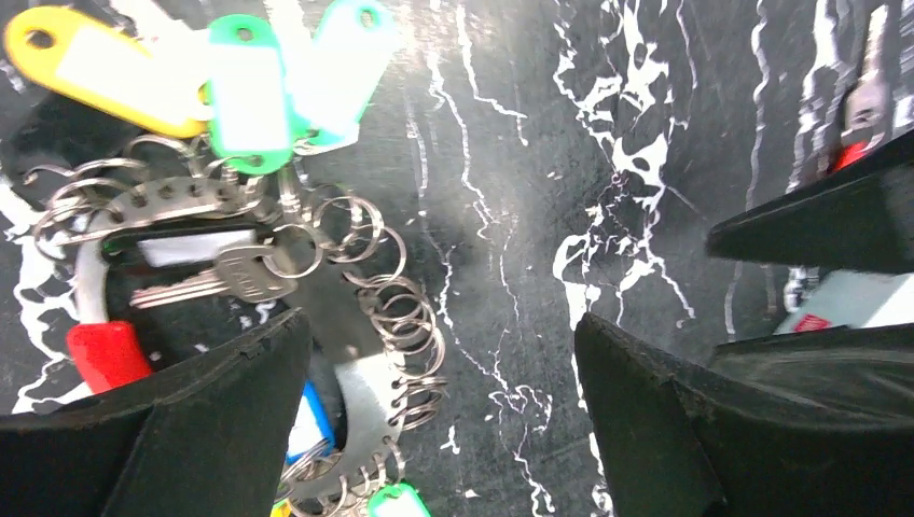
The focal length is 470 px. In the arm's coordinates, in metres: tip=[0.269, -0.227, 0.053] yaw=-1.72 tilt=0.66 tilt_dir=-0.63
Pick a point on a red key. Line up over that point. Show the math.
Red key: at (109, 358)
Where the gripper would land: (411, 283)
Gap right in the image: about -0.100 m
Gap up in the image: about -0.010 m
Image right, in the arm's axes = (cos(yaw), sin(yaw)) = (cos(-1.72), sin(-1.72)) = (-0.149, -0.989)
Image up, in the arm's axes = (-sin(yaw), cos(yaw)) = (0.989, -0.149)
Move = gap right * image right + gap up * image up = -0.100 * (-0.149, -0.989) + (-0.010) * (0.989, -0.149) = (0.005, 0.100) m
New position = tip + move = (0.269, -0.227) + (0.005, 0.100) = (0.274, -0.127) m
Length of the move = sqrt(0.005^2 + 0.100^2) = 0.100 m
Lined up before the move (within 0.02 m)? 0.100 >= 0.02, so no
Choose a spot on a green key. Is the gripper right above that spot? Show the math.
Green key: at (249, 99)
Where the gripper would land: (411, 283)
Gap right in the image: about -0.050 m
Gap up in the image: about 0.066 m
Image right, in the arm's axes = (cos(yaw), sin(yaw)) = (cos(-1.72), sin(-1.72)) = (-0.149, -0.989)
Image up, in the arm's axes = (-sin(yaw), cos(yaw)) = (0.989, -0.149)
Move = gap right * image right + gap up * image up = -0.050 * (-0.149, -0.989) + 0.066 * (0.989, -0.149) = (0.073, 0.040) m
New position = tip + move = (0.269, -0.227) + (0.073, 0.040) = (0.342, -0.187) m
Length of the move = sqrt(0.073^2 + 0.040^2) = 0.083 m
Lined up (within 0.02 m)? 0.083 >= 0.02, so no
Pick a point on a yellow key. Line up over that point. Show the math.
Yellow key: at (68, 51)
Where the gripper would land: (411, 283)
Gap right in the image: about -0.094 m
Gap up in the image: about 0.078 m
Image right, in the arm's axes = (cos(yaw), sin(yaw)) = (cos(-1.72), sin(-1.72)) = (-0.149, -0.989)
Image up, in the arm's axes = (-sin(yaw), cos(yaw)) = (0.989, -0.149)
Move = gap right * image right + gap up * image up = -0.094 * (-0.149, -0.989) + 0.078 * (0.989, -0.149) = (0.091, 0.081) m
New position = tip + move = (0.269, -0.227) + (0.091, 0.081) = (0.360, -0.146) m
Length of the move = sqrt(0.091^2 + 0.081^2) = 0.122 m
Lined up before the move (within 0.02 m)? 0.122 >= 0.02, so no
